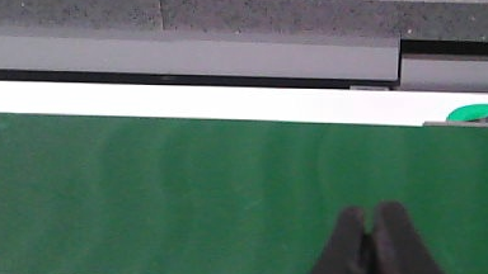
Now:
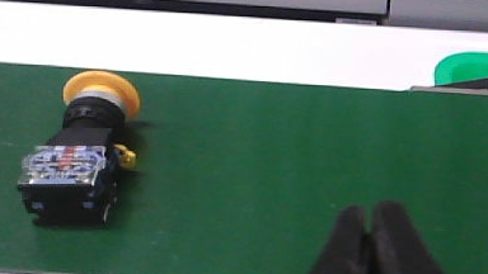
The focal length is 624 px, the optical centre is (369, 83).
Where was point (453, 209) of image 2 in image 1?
[468, 221]
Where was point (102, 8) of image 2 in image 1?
[129, 85]
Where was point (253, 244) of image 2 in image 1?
[274, 253]
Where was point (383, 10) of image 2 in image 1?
[394, 77]
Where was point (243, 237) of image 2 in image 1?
[264, 248]
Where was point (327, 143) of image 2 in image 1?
[344, 170]
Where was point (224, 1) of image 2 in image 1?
[244, 74]
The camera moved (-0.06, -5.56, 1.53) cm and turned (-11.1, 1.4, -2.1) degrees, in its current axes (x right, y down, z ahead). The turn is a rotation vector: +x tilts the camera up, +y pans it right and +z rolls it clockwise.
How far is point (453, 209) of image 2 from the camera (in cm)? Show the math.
Same point in image 1: (468, 221)
Lens distortion: small
Without the rotation = (468, 221) rotated by (11.1, -1.4, 2.1) degrees = (447, 101)
Shift in y = 101 - 209 = -108 px
Pixels from centre = 101 - 83 = 18 px
Depth = (focal length * move down - pixels from centre * move ahead) / shift = (624 * (-5.56) - 18 * 1.53) / (-108) = (-3469.44 - 27.54) / (-108) = -3496.98 / (-108) = 32.4 cm
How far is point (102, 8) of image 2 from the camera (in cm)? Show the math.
Same point in image 1: (129, 85)
Lens distortion: small
Without the rotation = (129, 85) rotated by (11.1, -1.4, 2.1) degrees = (109, -47)
Shift in y = -47 - 8 = -55 px
Pixels from centre = -47 - 83 = -130 px
Depth = (focal length * move down - pixels from centre * move ahead) / shift = (624 * (-5.56) - (-130) * 1.53) / (-55) = (-3469.44 - (-198.9)) / (-55) = -3270.54 / (-55) = 59.5 cm
